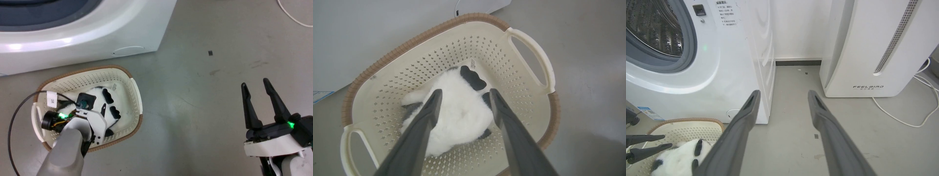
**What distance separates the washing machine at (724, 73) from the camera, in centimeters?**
35.6 centimeters

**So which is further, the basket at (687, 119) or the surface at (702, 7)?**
the basket at (687, 119)

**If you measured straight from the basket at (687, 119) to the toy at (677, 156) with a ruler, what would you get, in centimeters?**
12.5 centimeters

